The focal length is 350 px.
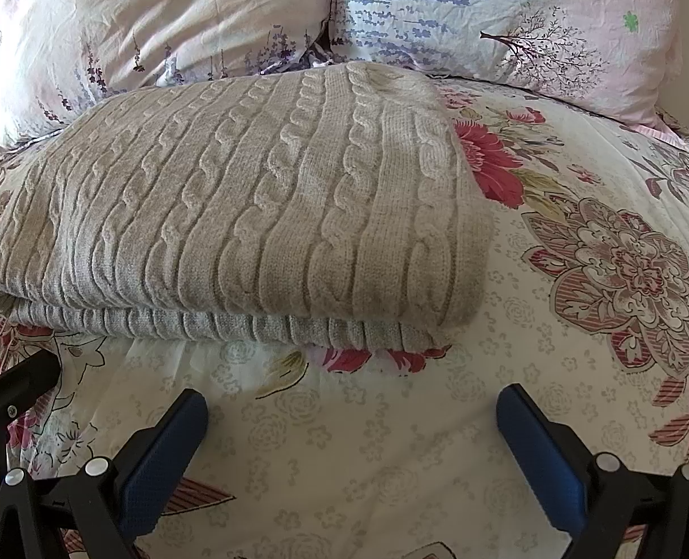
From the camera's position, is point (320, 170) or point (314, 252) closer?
point (314, 252)

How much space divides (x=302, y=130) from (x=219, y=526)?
5.98 inches

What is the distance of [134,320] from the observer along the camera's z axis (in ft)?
0.38

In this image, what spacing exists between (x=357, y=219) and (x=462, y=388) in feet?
0.22

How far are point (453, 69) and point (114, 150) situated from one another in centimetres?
32.0

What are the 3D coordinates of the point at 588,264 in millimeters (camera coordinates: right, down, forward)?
(124, -9, 146)

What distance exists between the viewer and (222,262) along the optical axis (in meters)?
0.10

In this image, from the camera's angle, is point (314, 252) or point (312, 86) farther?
point (312, 86)

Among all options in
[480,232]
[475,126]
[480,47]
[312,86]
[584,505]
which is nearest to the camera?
[584,505]

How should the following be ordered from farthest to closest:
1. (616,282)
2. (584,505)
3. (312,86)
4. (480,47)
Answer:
(480,47) > (312,86) > (616,282) > (584,505)

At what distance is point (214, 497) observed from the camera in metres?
0.09

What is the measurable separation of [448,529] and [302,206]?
0.362 ft

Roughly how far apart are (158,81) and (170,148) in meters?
0.25

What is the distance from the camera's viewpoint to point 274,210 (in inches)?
4.22

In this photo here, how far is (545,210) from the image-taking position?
173 millimetres

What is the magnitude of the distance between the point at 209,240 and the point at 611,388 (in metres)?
0.16

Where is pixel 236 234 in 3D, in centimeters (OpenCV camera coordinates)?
(-3.3, -1.4, 10.2)

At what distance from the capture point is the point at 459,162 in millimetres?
116

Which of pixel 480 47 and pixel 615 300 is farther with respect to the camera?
pixel 480 47

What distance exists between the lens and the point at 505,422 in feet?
0.32

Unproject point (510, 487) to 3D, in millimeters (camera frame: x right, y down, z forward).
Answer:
(52, 66, 87)

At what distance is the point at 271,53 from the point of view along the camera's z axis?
282 millimetres

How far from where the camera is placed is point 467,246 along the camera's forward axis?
3.56 inches
